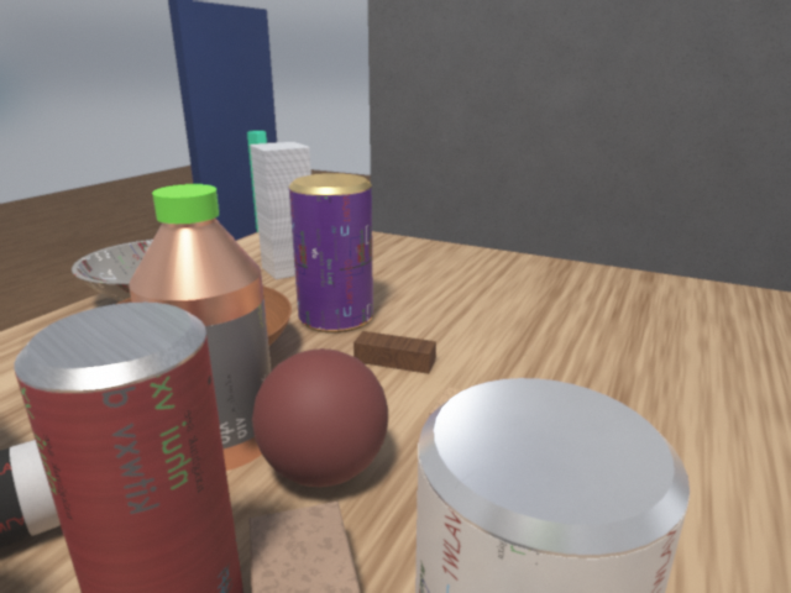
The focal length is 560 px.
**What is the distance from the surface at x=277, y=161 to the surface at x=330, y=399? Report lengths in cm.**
33.8

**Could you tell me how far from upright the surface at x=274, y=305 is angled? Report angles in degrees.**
36

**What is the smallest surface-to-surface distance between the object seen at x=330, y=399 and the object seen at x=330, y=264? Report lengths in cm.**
13.1

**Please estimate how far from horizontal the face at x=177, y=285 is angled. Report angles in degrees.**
55

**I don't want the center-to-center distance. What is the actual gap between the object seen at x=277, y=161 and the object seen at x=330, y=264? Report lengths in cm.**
8.4

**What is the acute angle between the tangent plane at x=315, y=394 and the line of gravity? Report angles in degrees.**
53

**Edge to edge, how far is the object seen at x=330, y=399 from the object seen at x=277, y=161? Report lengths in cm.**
26.9

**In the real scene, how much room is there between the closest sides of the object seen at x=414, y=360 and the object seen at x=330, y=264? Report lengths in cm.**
3.2

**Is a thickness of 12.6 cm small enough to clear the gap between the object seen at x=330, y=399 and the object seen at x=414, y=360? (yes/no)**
no

